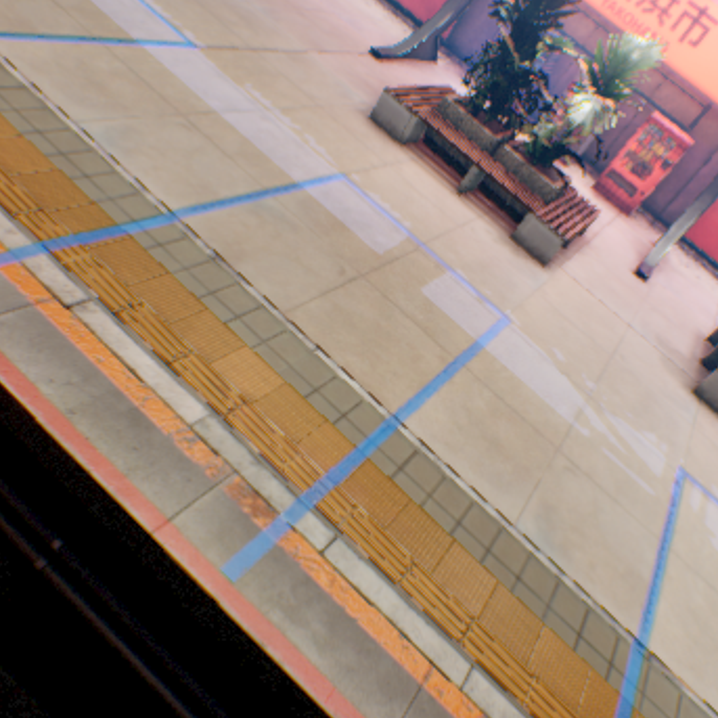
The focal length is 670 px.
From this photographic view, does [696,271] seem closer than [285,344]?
No

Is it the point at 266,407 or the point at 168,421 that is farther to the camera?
the point at 266,407

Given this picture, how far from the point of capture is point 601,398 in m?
8.61

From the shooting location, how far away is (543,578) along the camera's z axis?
19.2 ft

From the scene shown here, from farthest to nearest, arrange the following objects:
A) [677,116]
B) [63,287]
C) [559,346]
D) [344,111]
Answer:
1. [677,116]
2. [344,111]
3. [559,346]
4. [63,287]

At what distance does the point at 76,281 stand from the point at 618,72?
9.04 metres

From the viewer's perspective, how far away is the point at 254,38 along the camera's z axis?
11.4 m

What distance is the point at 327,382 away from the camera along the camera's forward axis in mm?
6316

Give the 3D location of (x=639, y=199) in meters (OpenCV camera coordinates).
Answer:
(6.58, -3.70, 15.05)

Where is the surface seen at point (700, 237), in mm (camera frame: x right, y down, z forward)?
(8263, -2921, 15448)

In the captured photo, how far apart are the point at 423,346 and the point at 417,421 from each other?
48.2 inches

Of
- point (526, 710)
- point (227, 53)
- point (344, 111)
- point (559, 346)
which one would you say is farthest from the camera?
point (344, 111)

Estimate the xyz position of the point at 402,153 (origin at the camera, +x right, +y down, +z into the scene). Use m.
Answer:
(0.77, -3.42, 11.10)

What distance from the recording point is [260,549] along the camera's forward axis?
4.79 metres

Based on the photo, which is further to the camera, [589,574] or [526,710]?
[589,574]

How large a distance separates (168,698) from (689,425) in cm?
776

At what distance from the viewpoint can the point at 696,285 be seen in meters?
14.3

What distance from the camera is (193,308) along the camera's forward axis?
20.1 ft

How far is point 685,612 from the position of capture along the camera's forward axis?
6.43 m

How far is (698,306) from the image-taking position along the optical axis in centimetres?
1337

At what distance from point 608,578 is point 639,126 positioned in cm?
1274

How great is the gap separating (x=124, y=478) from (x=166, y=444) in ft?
1.39

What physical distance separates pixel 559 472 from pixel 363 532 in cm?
276
